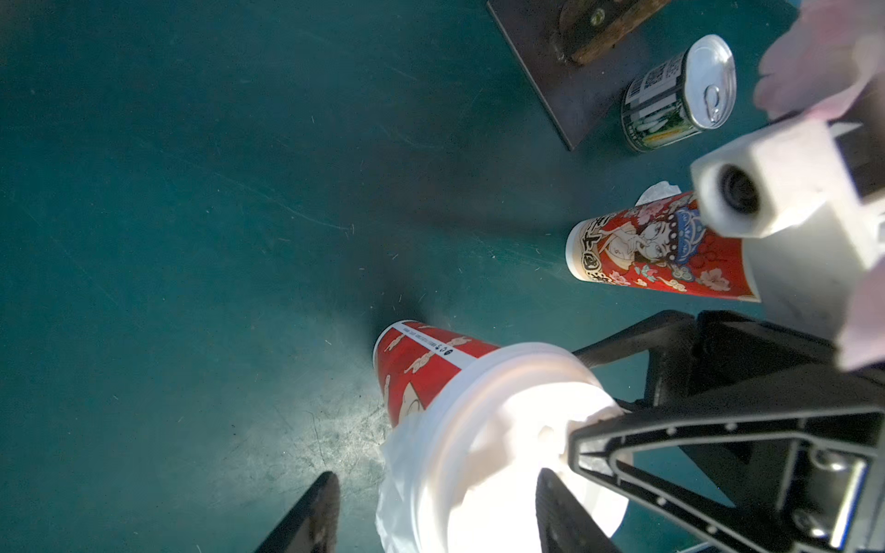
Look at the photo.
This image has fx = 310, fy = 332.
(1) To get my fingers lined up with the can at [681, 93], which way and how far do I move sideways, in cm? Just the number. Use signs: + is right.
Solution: +21.7
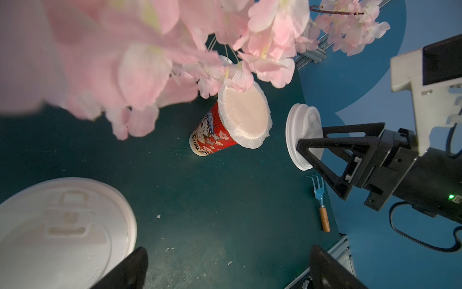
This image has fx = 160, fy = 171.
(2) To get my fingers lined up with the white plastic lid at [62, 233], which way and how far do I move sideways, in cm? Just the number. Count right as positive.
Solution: -11.8
